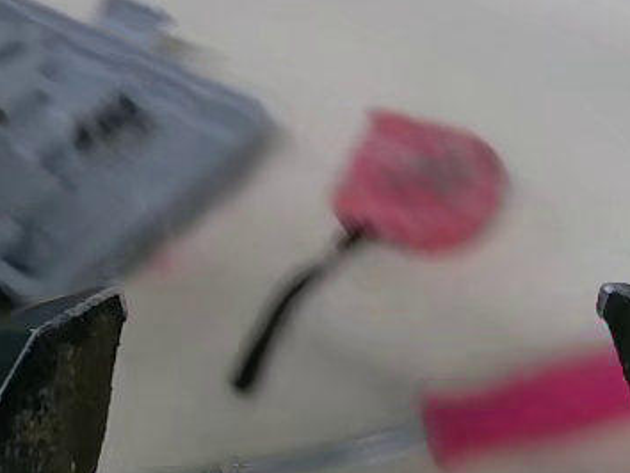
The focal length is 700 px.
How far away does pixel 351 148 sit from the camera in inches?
11.09

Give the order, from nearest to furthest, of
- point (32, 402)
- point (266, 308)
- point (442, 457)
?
1. point (32, 402)
2. point (442, 457)
3. point (266, 308)

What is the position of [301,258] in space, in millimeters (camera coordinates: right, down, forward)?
(-5, 8, 244)

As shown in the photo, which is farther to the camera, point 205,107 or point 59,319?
point 205,107

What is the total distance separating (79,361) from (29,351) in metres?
0.014

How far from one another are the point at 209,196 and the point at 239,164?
0.019m

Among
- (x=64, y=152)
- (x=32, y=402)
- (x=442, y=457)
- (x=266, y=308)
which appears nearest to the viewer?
(x=32, y=402)

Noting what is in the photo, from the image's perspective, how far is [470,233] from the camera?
247 mm

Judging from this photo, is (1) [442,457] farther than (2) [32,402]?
Yes

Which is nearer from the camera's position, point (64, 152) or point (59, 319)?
point (59, 319)

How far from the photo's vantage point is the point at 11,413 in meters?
0.064

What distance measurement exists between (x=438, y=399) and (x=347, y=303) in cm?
4.5

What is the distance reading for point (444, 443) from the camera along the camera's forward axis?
192mm

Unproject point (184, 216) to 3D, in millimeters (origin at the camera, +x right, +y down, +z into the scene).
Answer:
(-49, -7, 258)

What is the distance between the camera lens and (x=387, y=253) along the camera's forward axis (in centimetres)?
24.4

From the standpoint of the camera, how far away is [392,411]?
0.202 m

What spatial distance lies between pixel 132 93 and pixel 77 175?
51 mm

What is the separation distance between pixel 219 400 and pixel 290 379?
22 millimetres

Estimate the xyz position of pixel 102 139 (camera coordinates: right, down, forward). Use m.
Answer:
(-0.089, -0.040, 0.289)

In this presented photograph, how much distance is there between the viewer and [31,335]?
0.072m

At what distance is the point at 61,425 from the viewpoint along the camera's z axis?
0.075 m

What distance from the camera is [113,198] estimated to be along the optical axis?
10.35 inches

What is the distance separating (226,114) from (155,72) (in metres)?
0.045
